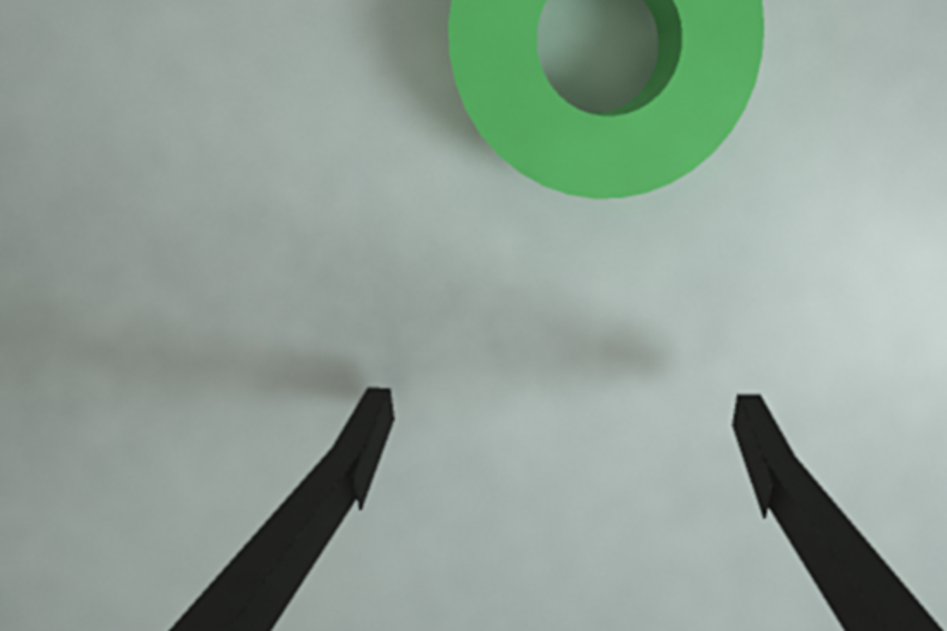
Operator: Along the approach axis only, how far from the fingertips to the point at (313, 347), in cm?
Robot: 0.8 centimeters
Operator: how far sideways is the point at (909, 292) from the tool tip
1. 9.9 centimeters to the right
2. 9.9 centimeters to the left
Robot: 1.
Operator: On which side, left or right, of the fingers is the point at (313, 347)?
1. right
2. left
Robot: 2.
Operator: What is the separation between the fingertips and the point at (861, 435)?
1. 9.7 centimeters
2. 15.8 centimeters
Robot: 1.
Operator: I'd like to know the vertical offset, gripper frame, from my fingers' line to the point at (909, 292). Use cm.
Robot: 1.7 centimeters up
